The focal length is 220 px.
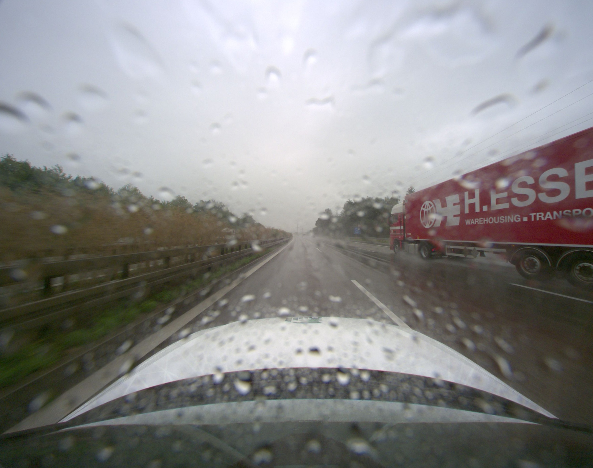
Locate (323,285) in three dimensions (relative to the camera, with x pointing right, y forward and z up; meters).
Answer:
(0.68, 6.51, -1.53)

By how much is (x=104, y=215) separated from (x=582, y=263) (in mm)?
11302

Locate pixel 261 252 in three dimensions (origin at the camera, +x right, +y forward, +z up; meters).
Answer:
(-2.71, 15.28, -1.33)

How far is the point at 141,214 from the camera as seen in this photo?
19.4 ft

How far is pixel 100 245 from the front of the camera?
14.3ft

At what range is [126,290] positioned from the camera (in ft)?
13.0

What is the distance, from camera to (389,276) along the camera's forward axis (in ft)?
24.8

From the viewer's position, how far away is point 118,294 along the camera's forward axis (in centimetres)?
376

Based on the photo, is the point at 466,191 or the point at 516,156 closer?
the point at 516,156

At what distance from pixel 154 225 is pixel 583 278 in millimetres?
11240

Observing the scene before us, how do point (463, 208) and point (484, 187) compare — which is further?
point (463, 208)

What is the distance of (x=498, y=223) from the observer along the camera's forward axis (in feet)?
25.9

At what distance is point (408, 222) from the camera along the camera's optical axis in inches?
571

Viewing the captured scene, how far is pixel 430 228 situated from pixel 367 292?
844cm

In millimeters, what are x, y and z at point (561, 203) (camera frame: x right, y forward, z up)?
(7059, 6011, 785)

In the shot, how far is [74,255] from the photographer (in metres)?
4.13

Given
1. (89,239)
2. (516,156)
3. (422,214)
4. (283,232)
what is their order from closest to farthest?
(89,239) < (516,156) < (422,214) < (283,232)

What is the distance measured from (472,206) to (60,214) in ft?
40.7

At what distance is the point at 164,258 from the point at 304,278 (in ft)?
14.0

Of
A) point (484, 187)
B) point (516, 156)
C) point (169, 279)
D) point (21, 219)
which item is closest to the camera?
point (21, 219)

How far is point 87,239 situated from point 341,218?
201 ft

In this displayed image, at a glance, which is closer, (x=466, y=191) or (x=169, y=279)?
(x=169, y=279)

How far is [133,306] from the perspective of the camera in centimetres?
410
